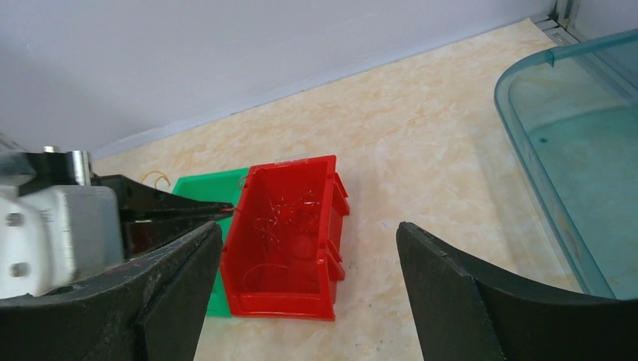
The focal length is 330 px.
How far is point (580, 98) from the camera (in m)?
0.401
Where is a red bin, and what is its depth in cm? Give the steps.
Pixel: (280, 267)
Opposite edges: (281, 316), (288, 161)
Span in pixels = √((288 − 281)² + (316 − 161)²) = 155 px
Physical span ≈ 18.1 cm
Depth = focal length × physical span / span in pixels = 330 × 18.1 / 155 = 38.5 cm
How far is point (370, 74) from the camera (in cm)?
61.5
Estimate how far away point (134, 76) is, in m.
0.661
